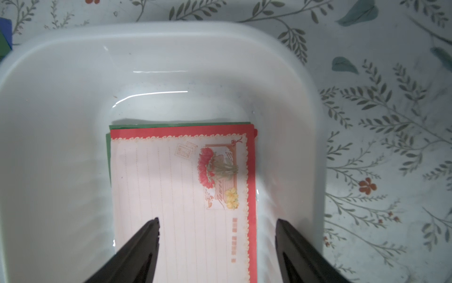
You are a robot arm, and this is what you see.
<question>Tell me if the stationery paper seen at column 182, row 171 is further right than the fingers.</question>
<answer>no</answer>
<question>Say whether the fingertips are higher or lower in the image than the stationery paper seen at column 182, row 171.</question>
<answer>The fingertips are lower in the image.</answer>
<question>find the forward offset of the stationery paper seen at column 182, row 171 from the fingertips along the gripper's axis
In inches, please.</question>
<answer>I'd say 2 inches.</answer>
